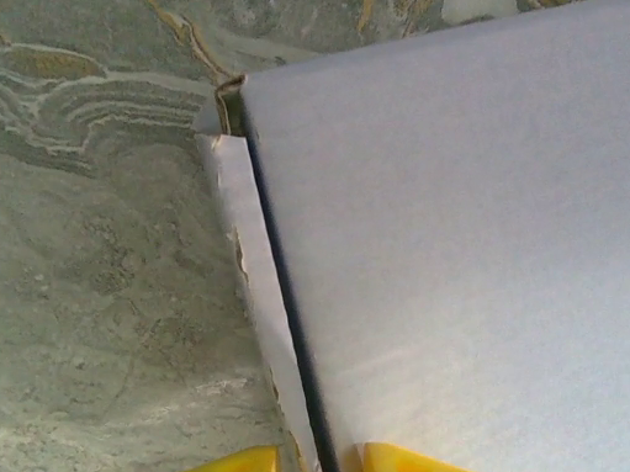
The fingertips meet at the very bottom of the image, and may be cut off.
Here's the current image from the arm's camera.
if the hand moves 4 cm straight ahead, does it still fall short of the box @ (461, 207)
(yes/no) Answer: No
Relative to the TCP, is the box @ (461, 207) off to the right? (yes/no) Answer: Yes
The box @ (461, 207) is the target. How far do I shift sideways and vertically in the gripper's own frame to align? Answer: Right by 2.6 cm; up by 4.7 cm
